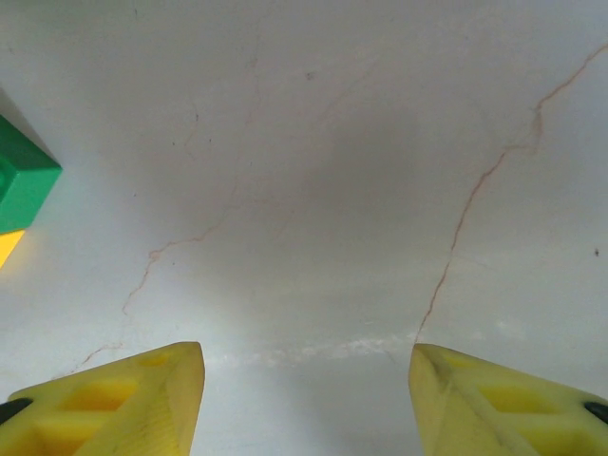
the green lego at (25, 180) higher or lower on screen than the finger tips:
higher
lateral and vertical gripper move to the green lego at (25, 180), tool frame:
9.9 cm left; 2.9 cm up
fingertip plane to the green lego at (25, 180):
5.4 cm
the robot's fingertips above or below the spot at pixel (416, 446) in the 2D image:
above
